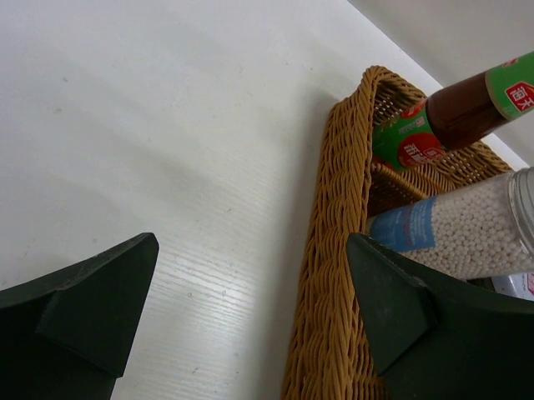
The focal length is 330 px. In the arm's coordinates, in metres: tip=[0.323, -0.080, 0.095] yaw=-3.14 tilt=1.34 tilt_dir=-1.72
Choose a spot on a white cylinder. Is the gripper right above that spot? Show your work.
White cylinder: pixel (476, 225)
Going straight down, the gripper lands at: (186, 273)
Gap right in the picture ≈ 0.126 m
Gap up in the picture ≈ 0.020 m
Picture right, in the arm's axes = (cos(yaw), sin(yaw)) = (cos(-3.14), sin(-3.14)) = (-1.000, -0.002)
Picture up, in the arm's axes = (-sin(yaw), cos(yaw)) = (0.002, -1.000)
Move = gap right · picture right + gap up · picture up = 0.126 · (-1.000, -0.002) + 0.020 · (0.002, -1.000) = (-0.126, -0.020) m
New position = tip + move = (0.323, -0.080) + (-0.126, -0.020) = (0.197, -0.100) m
Distance to move = √((-0.126)² + (-0.020)²) = 0.128 m
Lined up (within 0.02 m)? 0.128 ≥ 0.02, so no
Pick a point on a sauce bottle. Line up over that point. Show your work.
Sauce bottle: pixel (467, 108)
Going straight down, the gripper lands at: (186, 273)
Gap right in the picture ≈ 0.161 m
Gap up in the picture ≈ 0.119 m
Picture right, in the arm's axes = (cos(yaw), sin(yaw)) = (cos(-3.14), sin(-3.14)) = (-1.000, -0.002)
Picture up, in the arm's axes = (-sin(yaw), cos(yaw)) = (0.002, -1.000)
Move = gap right · picture right + gap up · picture up = 0.161 · (-1.000, -0.002) + 0.119 · (0.002, -1.000) = (-0.161, -0.119) m
New position = tip + move = (0.323, -0.080) + (-0.161, -0.119) = (0.162, -0.199) m
Distance to move = √((-0.161)² + (-0.119)²) = 0.200 m
Already lined up (within 0.02 m)? 0.200 ≥ 0.02, so no
